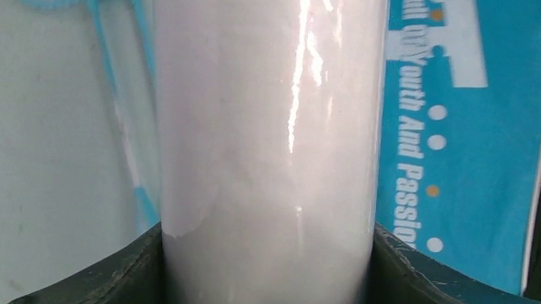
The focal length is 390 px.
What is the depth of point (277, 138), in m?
0.085
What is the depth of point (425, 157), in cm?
29.0
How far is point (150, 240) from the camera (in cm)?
11.5
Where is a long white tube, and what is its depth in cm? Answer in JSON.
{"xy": [272, 24], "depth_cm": 8.1}
